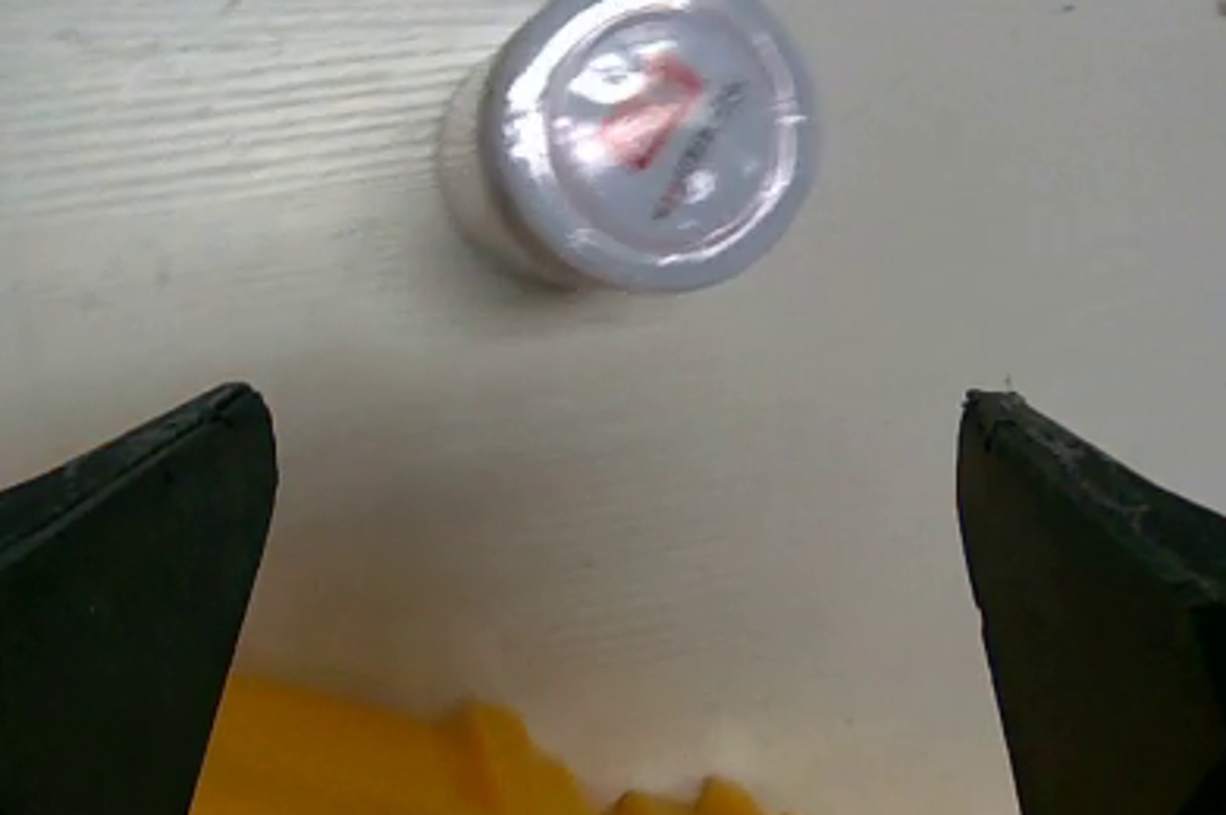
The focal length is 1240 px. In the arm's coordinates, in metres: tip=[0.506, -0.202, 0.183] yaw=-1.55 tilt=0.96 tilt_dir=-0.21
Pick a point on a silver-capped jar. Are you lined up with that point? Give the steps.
Silver-capped jar: at (631, 148)
Going straight down, the gripper lands at: (431, 366)
Offset right in the picture ≈ 0.023 m
Offset up in the picture ≈ 0.043 m
Picture right, in the arm's axes = (cos(yaw), sin(yaw)) = (cos(-1.55), sin(-1.55)) = (0.021, -1.000)
Picture up, in the arm's axes = (-sin(yaw), cos(yaw)) = (1.000, 0.021)
Move = offset right * picture right + offset up * picture up = 0.023 * (0.021, -1.000) + 0.043 * (1.000, 0.021) = (0.043, -0.022) m
New position = tip + move = (0.506, -0.202) + (0.043, -0.022) = (0.549, -0.224) m
Length of the move = sqrt(0.043^2 + (-0.022)^2) = 0.048 m
Lined up (within 0.02 m)? 0.048 >= 0.02, so no
